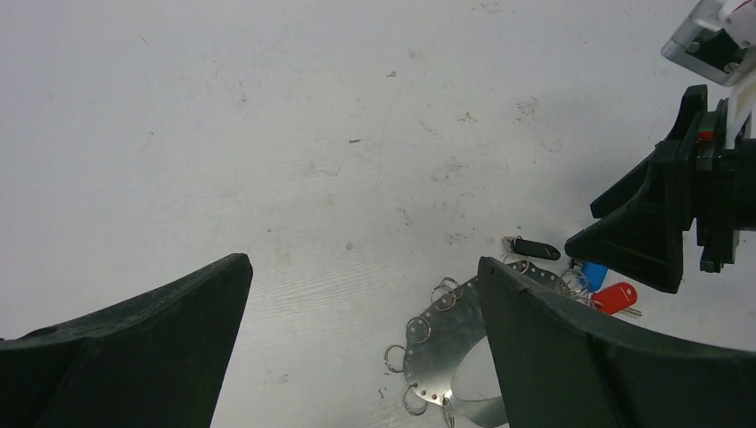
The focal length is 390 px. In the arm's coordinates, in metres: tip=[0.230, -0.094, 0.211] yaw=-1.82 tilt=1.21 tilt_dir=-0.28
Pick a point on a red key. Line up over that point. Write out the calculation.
Red key: at (615, 298)
Where the gripper would land: (354, 310)
Error right in the image ≈ 0.243 m
Error up in the image ≈ 0.014 m
Image right, in the arm's axes = (cos(yaw), sin(yaw)) = (cos(-1.82), sin(-1.82)) = (-0.247, -0.969)
Image up, in the arm's axes = (-sin(yaw), cos(yaw)) = (0.969, -0.247)
Move = error right × image right + error up × image up = 0.243 × (-0.247, -0.969) + 0.014 × (0.969, -0.247) = (-0.046, -0.239) m
New position = tip + move = (0.230, -0.094) + (-0.046, -0.239) = (0.184, -0.333) m
Length of the move = √((-0.046)² + (-0.239)²) = 0.243 m
Already lined up (within 0.02 m)? 0.243 ≥ 0.02, so no
